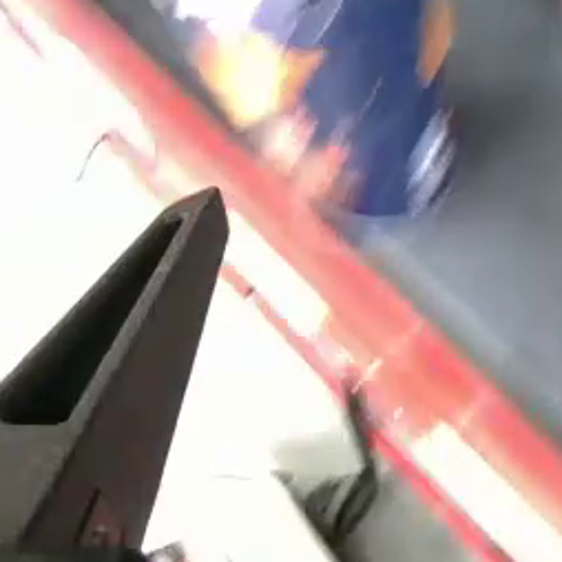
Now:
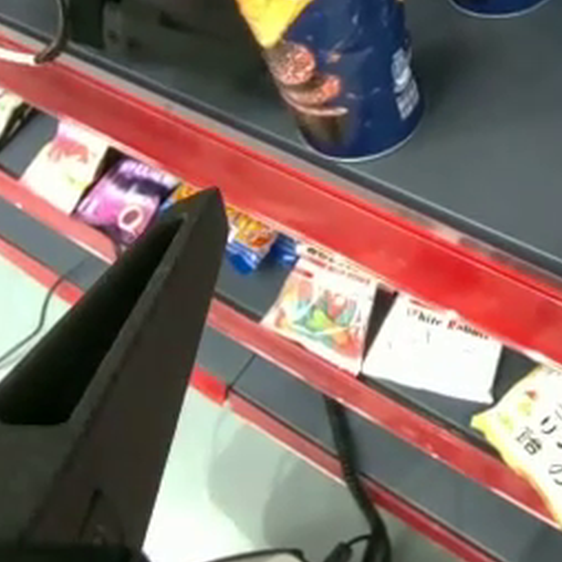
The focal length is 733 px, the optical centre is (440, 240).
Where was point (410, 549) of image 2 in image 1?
[396, 492]
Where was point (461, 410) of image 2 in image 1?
hidden
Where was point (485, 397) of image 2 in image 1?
hidden
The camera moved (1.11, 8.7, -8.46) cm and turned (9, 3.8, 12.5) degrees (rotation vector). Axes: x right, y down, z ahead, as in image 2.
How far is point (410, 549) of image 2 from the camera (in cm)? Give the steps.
Match in image 1: (396, 492)
Lens distortion: small
Without the rotation = (396, 492) rotated by (-9, -3.8, -12.5) degrees = (415, 639)
Disparity in y = 639 − 549 = 90 px
Pixels from centre = 639 − 240 = 399 px
Depth = (focal length × move down − pixels from centre × move ahead) / disparity = (733 × 8.7 − 399 × (-8.46)) / 90 = (6377.1 − (-3375.54)) / 90 = 9752.64 / 90 = 108.4 cm
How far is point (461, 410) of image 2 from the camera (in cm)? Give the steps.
Match in image 1: hidden, so can't triangulate
Estimated depth ≈ 69.7 cm
